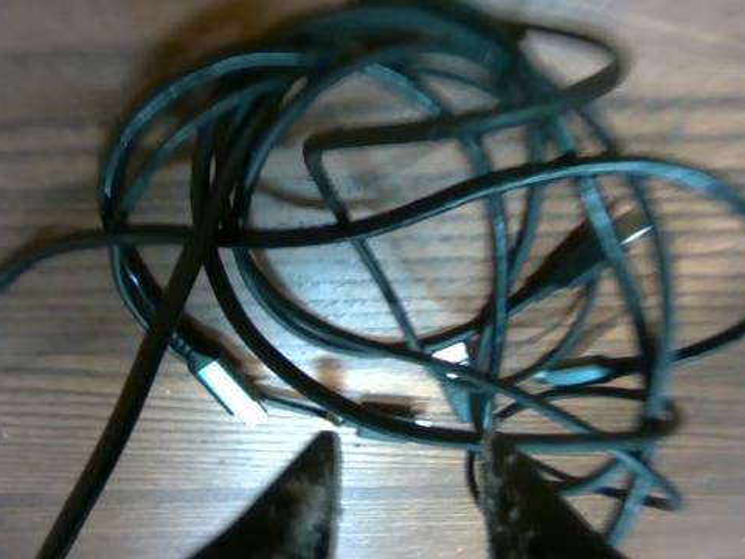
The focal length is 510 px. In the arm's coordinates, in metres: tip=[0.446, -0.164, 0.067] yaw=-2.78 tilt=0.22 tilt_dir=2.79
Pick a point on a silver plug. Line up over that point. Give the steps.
Silver plug: pixel (225, 387)
Going straight down, the gripper lands at: (377, 258)
Offset right in the image ≈ -0.053 m
Offset up in the image ≈ -0.043 m
Image right, in the arm's axes = (cos(yaw), sin(yaw)) = (cos(-2.78), sin(-2.78)) = (-0.935, -0.354)
Image up, in the arm's axes = (-sin(yaw), cos(yaw)) = (0.354, -0.935)
Move = offset right · image right + offset up · image up = -0.053 · (-0.935, -0.354) + (-0.043) · (0.354, -0.935) = (0.034, 0.059) m
New position = tip + move = (0.446, -0.164) + (0.034, 0.059) = (0.480, -0.105) m
Distance to move = √(0.034² + 0.059²) = 0.068 m
Lined up before the move (within 0.02 m)? 0.068 ≥ 0.02, so no
